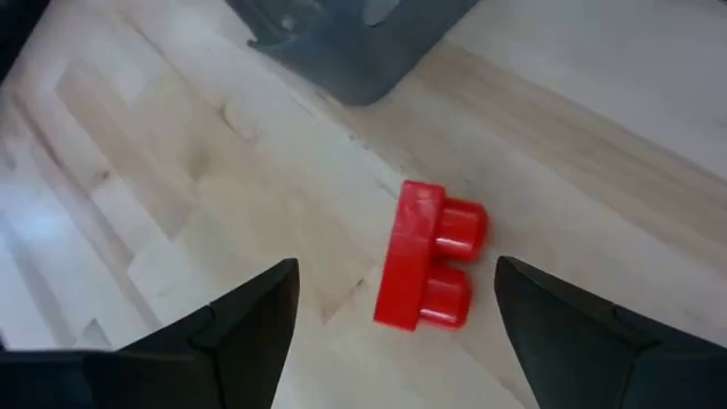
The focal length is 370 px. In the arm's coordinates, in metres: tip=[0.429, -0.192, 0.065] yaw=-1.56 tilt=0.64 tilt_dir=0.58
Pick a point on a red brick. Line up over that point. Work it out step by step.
Red brick: at (426, 270)
Spot straight below the gripper: (437, 273)
Offset right in the picture ≈ -0.003 m
Offset up in the picture ≈ 0.001 m
Picture right, in the arm's axes = (cos(yaw), sin(yaw)) = (cos(-1.56), sin(-1.56)) = (0.011, -1.000)
Picture up, in the arm's axes = (-sin(yaw), cos(yaw)) = (1.000, 0.011)
Move = offset right × picture right + offset up × picture up = -0.003 × (0.011, -1.000) + 0.001 × (1.000, 0.011) = (0.001, 0.003) m
Target = tip + move = (0.429, -0.192) + (0.001, 0.003) = (0.430, -0.189) m
Length of the move = √(0.001² + 0.003²) = 0.003 m
Lined up to begin with (within 0.02 m)? 0.003 < 0.02, so yes
